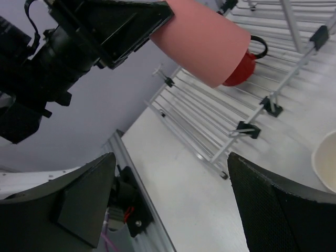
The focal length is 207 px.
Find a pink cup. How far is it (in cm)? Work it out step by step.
Location: (201, 44)
Edges: (169, 21), (238, 64)
Apparent size = sqrt((238 - 169)^2 + (64 - 21)^2) = 81 px
True size ≈ 9.3 cm
Depth = focal length * true size / apparent size = 207 * 9.3 / 81 = 23.8 cm
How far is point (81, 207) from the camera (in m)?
0.096
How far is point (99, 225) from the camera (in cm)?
11.9
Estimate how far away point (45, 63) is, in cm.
24.7
